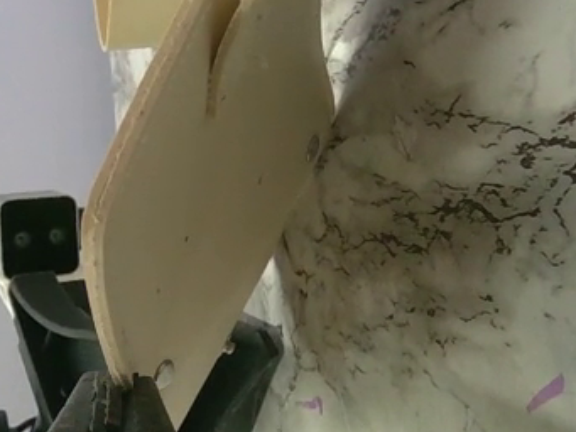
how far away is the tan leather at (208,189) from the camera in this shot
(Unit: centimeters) 15.5 cm
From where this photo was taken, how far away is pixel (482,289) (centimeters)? 14.6 cm
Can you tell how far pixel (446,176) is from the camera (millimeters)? 156 mm
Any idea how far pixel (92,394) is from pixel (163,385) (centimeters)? 3.6 cm
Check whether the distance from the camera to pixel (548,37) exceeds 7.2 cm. yes
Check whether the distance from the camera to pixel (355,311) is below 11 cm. no
